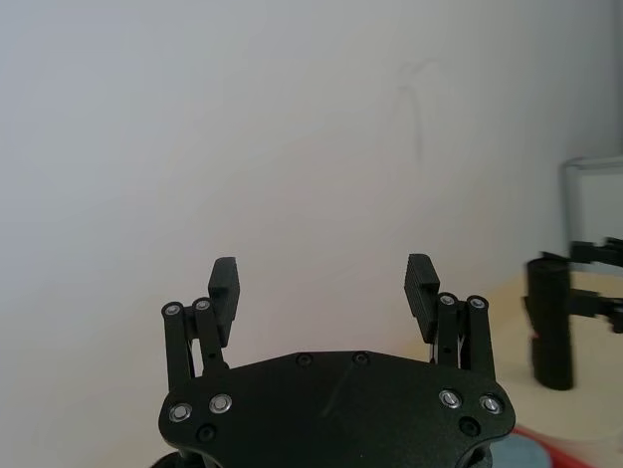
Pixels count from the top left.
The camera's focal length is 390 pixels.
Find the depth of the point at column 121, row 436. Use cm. 36.6 cm.
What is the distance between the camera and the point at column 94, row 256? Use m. 0.351 m.
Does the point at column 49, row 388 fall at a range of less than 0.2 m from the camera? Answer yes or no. No.
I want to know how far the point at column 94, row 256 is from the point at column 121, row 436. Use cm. 17.3 cm.
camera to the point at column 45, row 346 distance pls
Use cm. 33.1 cm.
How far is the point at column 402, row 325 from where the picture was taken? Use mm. 607 mm.
